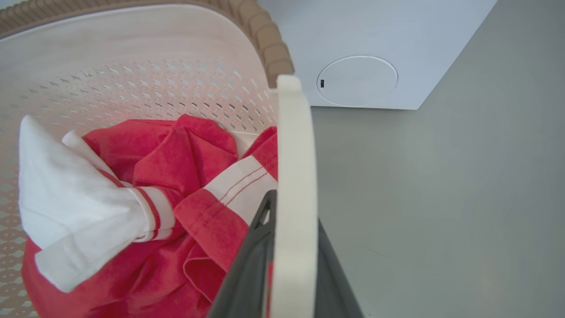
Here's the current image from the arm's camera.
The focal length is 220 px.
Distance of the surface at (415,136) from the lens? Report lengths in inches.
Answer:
12.8 in
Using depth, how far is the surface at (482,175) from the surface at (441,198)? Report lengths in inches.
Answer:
2.7 in
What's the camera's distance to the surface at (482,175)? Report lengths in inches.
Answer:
12.3 in
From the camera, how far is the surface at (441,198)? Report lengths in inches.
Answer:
12.6 in
